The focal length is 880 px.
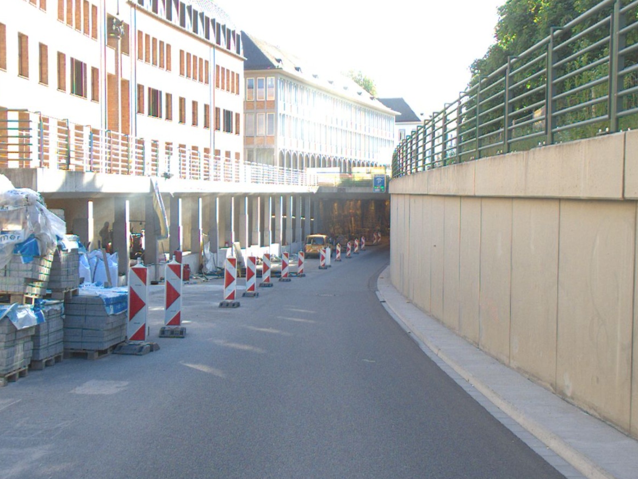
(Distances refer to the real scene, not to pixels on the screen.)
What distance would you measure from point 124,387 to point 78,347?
236 centimetres

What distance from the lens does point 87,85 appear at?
180 ft

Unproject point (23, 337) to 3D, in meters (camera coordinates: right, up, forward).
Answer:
(-3.28, -1.03, 9.64)

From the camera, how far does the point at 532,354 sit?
9.93m

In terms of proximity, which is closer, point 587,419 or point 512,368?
point 587,419

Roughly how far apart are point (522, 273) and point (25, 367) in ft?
19.1

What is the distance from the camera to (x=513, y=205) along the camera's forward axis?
35.8 ft

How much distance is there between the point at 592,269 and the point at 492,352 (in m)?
4.37

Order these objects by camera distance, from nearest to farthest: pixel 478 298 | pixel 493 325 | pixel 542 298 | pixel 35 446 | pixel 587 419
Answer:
pixel 35 446
pixel 587 419
pixel 542 298
pixel 493 325
pixel 478 298

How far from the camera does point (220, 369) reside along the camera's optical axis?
11.0 meters

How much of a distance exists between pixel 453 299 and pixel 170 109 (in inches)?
2322

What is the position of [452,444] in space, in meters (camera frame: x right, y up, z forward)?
(1.06, -1.55, 6.98)

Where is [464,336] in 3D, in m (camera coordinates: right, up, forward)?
(2.39, -1.51, 14.44)

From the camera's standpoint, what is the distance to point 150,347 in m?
12.5

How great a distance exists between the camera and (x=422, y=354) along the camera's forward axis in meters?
12.9

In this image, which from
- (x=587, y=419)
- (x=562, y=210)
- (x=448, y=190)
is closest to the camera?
(x=587, y=419)

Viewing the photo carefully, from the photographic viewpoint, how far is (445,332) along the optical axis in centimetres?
1514

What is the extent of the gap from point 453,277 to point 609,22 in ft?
27.5

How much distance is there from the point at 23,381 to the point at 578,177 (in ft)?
20.3

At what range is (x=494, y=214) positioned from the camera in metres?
12.1

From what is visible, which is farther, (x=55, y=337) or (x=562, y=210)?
(x=55, y=337)

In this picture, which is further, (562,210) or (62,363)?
(62,363)

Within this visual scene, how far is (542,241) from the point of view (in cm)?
956
